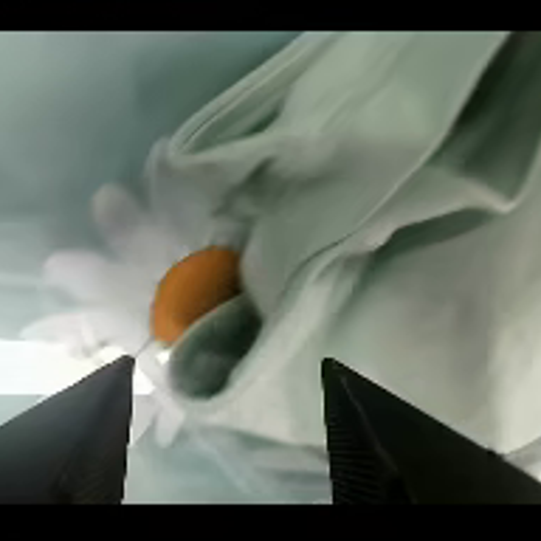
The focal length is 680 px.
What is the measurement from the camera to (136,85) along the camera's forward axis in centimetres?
17.6

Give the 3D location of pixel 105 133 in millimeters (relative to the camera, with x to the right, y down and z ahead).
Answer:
(-43, -36, 176)

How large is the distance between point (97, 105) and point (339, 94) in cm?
7.7

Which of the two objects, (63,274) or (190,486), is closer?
(63,274)

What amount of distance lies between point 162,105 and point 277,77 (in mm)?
40

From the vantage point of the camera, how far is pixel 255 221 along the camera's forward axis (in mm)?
221

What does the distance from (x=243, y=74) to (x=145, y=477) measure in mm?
153

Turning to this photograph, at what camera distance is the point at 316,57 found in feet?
0.685

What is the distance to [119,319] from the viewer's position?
210 millimetres

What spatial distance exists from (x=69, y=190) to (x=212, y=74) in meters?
0.052

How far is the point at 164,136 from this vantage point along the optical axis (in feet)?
0.621

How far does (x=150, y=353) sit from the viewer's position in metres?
0.226

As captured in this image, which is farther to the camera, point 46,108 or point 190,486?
point 190,486

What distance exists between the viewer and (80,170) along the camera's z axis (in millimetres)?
177

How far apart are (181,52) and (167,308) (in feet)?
0.270

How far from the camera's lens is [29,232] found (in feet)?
0.574

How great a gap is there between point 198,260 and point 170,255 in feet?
0.039

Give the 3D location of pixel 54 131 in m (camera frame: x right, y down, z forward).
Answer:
(-0.054, -0.035, 0.167)

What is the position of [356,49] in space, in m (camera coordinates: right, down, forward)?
(0.026, -0.068, 0.209)

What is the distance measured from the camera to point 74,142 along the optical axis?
0.563ft
